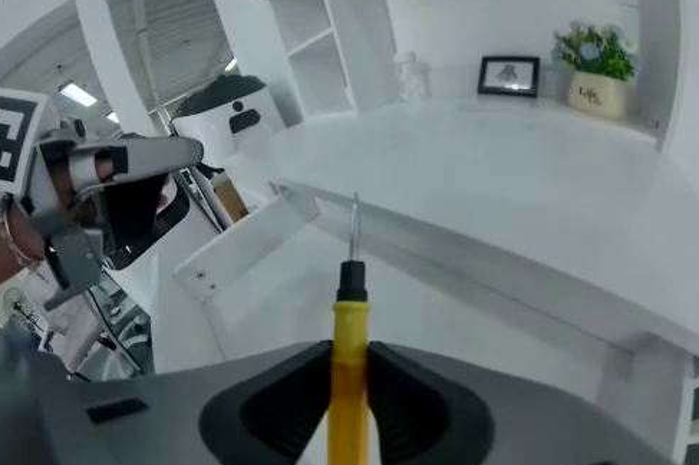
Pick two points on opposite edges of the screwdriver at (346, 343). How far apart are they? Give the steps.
True size ≈ 1.8 cm
Endpoints: (332, 343), (368, 343)
Size in pixels = 368 − 332 = 36 px
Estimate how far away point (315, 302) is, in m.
0.278
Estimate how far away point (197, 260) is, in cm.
30.3
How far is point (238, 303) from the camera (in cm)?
30.7
